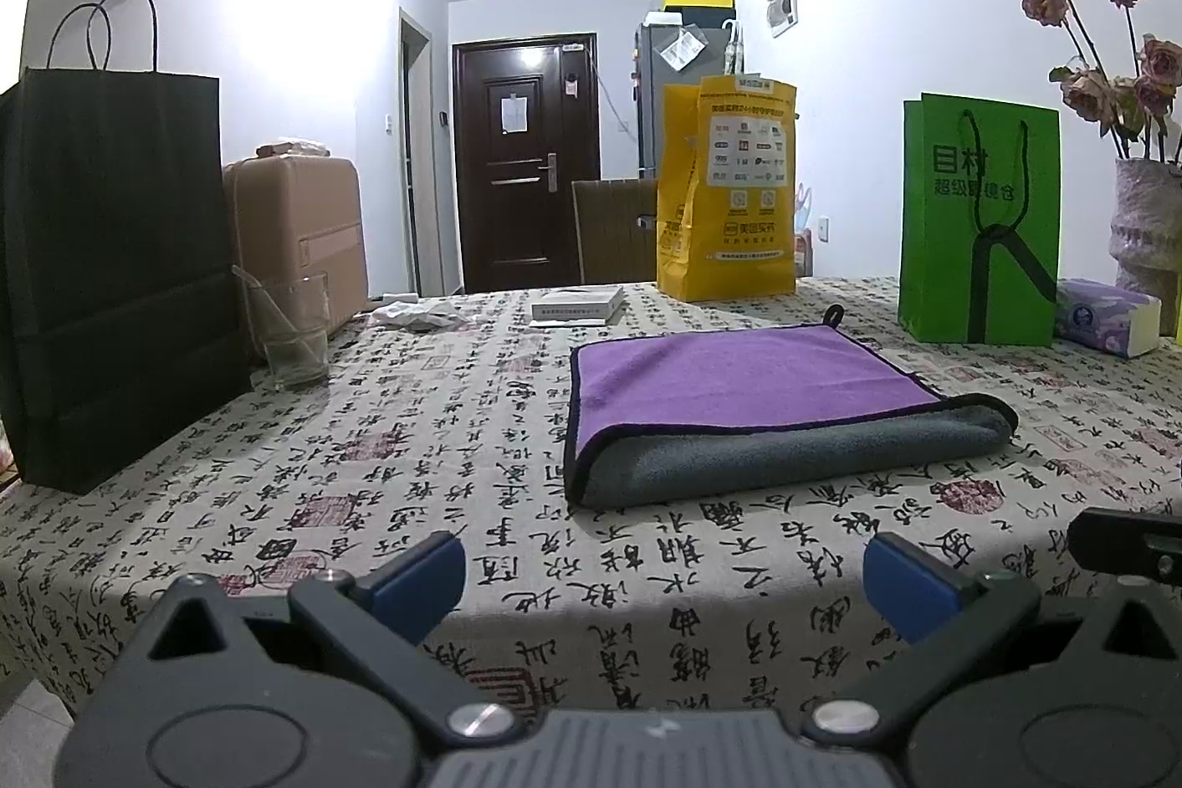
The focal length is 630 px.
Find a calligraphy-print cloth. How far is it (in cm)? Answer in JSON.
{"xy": [722, 599], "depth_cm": 25.7}
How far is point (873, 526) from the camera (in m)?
0.303
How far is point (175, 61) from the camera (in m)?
1.721
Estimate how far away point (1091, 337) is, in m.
0.597
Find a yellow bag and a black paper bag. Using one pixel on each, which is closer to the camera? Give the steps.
Yellow bag: at (727, 168), depth ~ 77.4 cm
Black paper bag: at (156, 353), depth ~ 39.7 cm
Comparison: 39.7 < 77.4
Closer: black paper bag
